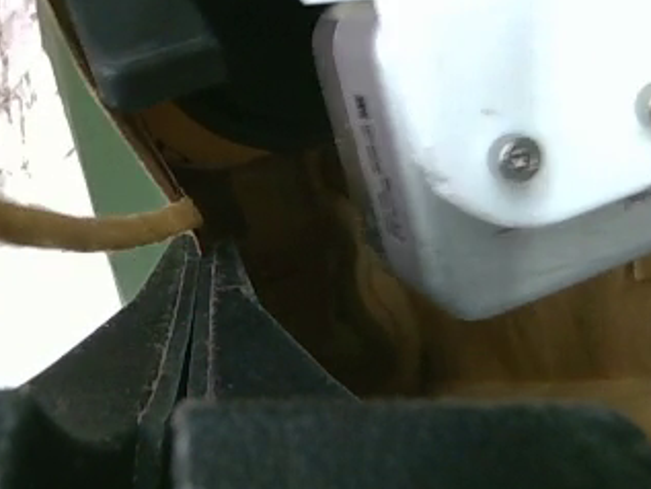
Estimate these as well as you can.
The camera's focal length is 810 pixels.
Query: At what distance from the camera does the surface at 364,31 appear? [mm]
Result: About 93 mm.
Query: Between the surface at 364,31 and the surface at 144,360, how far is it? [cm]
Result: Best guess: 4.5 cm.
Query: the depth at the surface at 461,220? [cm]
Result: Looks like 9.8 cm.
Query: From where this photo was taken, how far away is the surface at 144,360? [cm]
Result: The camera is 8.8 cm from the surface at 144,360.
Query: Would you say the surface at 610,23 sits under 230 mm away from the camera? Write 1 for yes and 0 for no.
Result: 1
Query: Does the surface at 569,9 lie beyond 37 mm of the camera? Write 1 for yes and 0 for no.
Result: 1
